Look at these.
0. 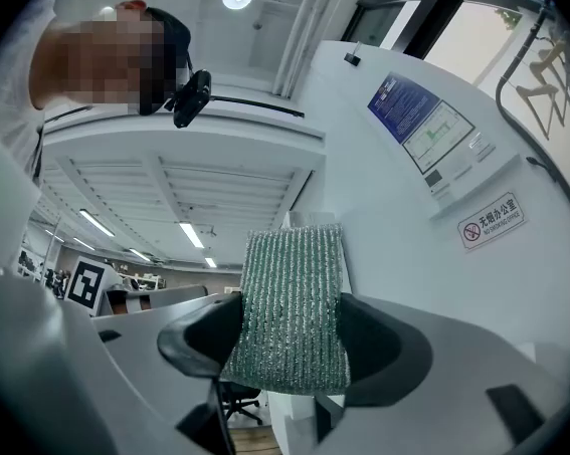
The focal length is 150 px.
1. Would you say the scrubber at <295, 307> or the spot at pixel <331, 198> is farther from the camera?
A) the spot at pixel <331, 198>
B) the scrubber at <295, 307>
A)
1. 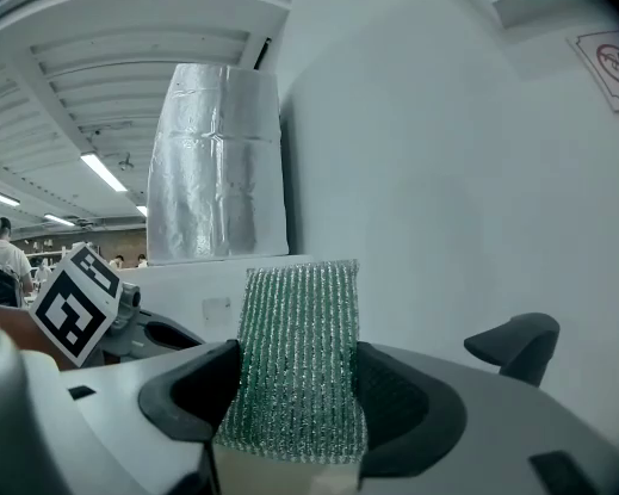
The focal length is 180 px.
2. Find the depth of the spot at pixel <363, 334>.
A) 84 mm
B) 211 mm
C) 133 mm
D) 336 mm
D)
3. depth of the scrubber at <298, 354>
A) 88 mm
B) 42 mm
A)
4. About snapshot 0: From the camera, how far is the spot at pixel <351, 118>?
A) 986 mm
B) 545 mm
A)
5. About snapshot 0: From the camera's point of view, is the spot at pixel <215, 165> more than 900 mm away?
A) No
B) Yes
B)
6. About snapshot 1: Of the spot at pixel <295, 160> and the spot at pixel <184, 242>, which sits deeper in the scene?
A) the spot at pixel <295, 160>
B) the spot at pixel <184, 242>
A)
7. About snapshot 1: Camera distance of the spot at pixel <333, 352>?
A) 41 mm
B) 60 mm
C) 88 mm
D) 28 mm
C)
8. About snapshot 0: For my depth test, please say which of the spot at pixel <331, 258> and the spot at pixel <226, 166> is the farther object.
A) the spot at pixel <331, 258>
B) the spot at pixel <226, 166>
B)
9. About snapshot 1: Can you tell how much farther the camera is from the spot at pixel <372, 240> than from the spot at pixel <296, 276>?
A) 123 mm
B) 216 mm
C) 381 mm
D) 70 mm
B)
